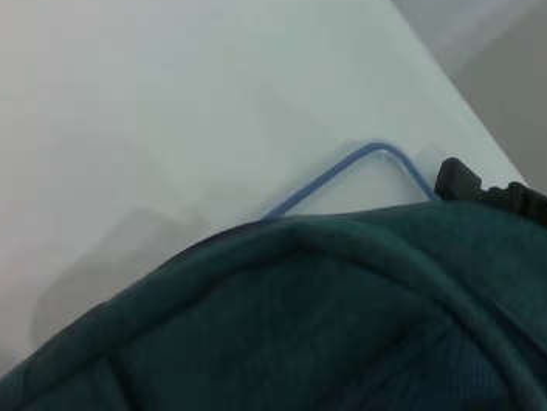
point [127, 75] range from camera = 48.5cm.
point [259, 179] range from camera = 51.9cm.
point [239, 155] range from camera = 51.8cm.
point [103, 199] range from camera = 41.9cm.
point [33, 31] range from camera = 44.9cm.
point [247, 182] range from camera = 50.8cm.
point [527, 24] depth value = 158.5cm.
measured distance point [103, 199] to point [247, 182] = 10.8cm.
